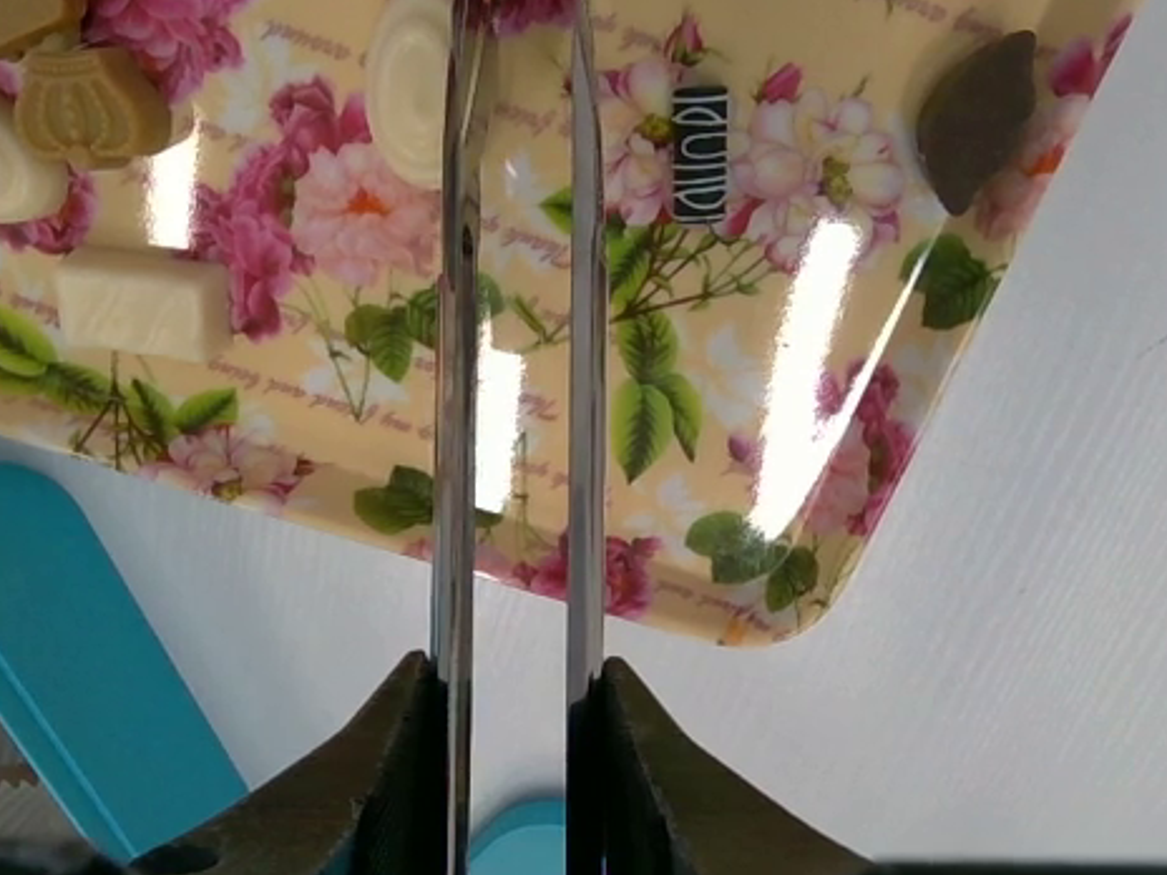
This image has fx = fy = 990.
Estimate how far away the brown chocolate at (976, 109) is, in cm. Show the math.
Physical span ≈ 2.1 cm
Edges: (941, 78), (1020, 149)
Span in the image = √((1020 - 941)² + (149 - 78)²) = 106 px
Distance from the camera = focal length × physical span / span in the image = 990 × 2.1 / 106 = 19.6 cm
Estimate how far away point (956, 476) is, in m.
0.235
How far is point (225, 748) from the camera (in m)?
0.289
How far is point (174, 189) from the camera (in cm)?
21.4
